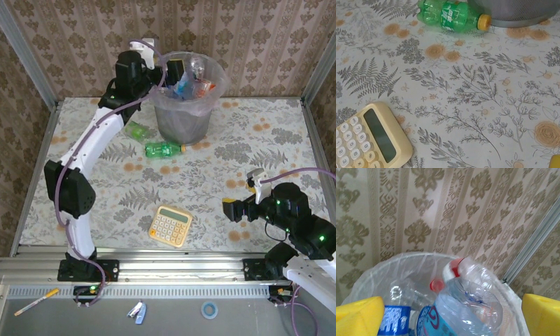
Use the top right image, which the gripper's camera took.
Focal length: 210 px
Please report the up or down distance, in the wrist camera image, between the gripper's pointing line and the yellow-capped green bottle near (x=449, y=13).
Up 2.2 cm
so is the yellow-capped green bottle near (x=449, y=13) left of the tool tip or what
No
Tell me whether the jaws would still fall short of the yellow-capped green bottle near (x=449, y=13) once pushed 20 cm along their axis.
Yes
